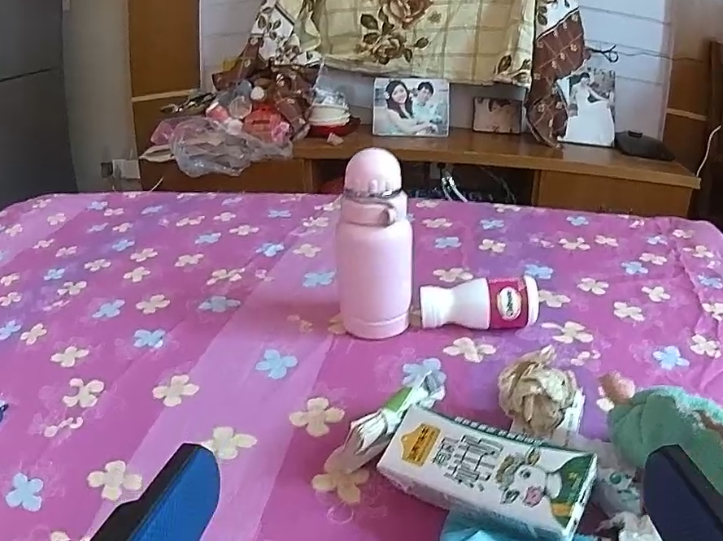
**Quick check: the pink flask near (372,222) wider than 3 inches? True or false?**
False

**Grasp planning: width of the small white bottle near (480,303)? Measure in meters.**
It's about 0.046 meters across.

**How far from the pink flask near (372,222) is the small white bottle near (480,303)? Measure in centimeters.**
The distance is about 12.6 centimeters.

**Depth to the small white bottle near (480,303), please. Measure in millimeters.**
Somewhere near 461 millimeters.

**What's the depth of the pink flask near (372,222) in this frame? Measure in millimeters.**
The depth is 412 millimeters.

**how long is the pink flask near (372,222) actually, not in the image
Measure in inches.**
Looks like 6.8 inches.

